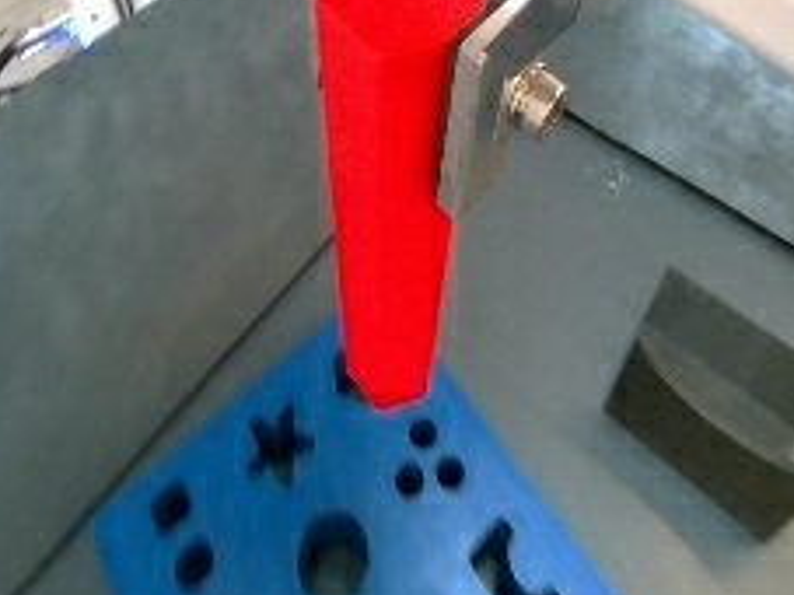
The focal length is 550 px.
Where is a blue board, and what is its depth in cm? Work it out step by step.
Position in the image: (309, 523)
Opposite edges: (113, 498), (540, 498)
Span in the image = 540 − 113 = 427 px
Real span ≈ 26.9 cm
Distance from the camera = focal length × real span ÷ span in the image = 550 × 26.9 ÷ 427 = 34.6 cm
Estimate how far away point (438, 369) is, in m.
0.388
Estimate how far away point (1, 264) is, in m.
0.362
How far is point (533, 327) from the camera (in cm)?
46.5
